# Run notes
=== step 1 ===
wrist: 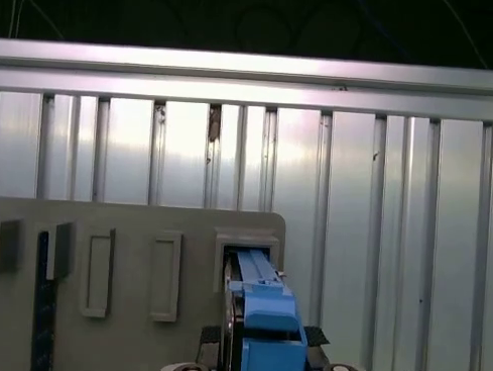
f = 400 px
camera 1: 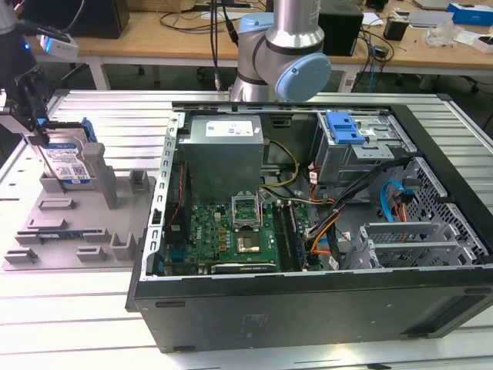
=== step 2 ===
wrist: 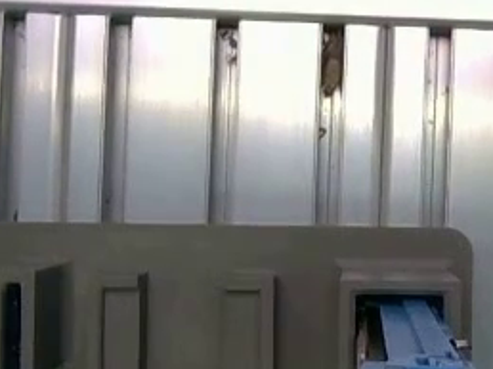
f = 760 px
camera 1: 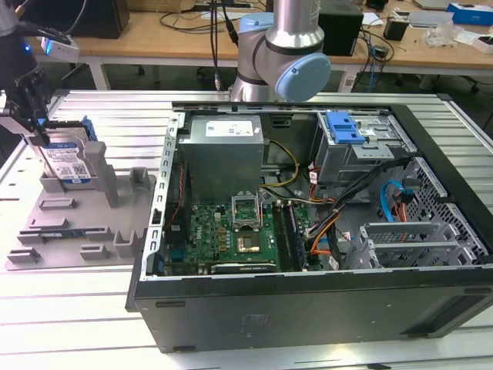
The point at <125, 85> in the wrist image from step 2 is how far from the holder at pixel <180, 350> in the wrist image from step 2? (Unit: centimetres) The estimated distance from the point at <125, 85> in the wrist image from step 2 to the holder at pixel <180, 350> in the wrist image from step 2 is 10.1 cm.
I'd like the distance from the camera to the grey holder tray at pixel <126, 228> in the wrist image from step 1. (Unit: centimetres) Seen from the camera, the grey holder tray at pixel <126, 228> in the wrist image from step 1 lies at a depth of 27.1 cm.
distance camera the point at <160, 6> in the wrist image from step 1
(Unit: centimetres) The camera is separated from the point at <160, 6> in the wrist image from step 1 by 112.3 cm.
